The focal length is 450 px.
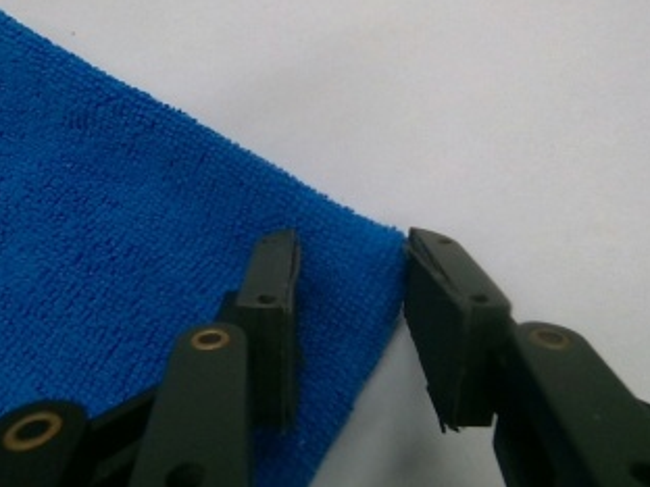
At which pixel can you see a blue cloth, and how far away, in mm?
(61, 273), 95 mm

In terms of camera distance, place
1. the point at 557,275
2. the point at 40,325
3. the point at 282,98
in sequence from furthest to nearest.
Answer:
1. the point at 282,98
2. the point at 557,275
3. the point at 40,325

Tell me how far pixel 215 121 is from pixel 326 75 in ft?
0.13

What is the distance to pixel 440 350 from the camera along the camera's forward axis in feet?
0.26

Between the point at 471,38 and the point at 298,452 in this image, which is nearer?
the point at 298,452

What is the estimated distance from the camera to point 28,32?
0.374 ft

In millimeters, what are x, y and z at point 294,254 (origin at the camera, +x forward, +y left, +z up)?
(89, 6, -2)

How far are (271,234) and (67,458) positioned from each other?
0.06 meters

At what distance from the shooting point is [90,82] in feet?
0.38

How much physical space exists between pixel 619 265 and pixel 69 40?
19.0 centimetres

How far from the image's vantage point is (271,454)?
3.34 inches

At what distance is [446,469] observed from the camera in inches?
4.06

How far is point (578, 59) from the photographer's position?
14.8 cm

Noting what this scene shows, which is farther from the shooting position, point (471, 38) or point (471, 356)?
point (471, 38)

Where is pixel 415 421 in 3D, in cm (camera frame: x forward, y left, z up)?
(10.7, -2.1, -4.2)

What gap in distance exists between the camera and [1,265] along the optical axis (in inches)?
3.77

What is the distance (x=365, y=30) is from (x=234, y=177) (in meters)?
0.09

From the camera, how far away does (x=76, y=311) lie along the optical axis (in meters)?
0.09
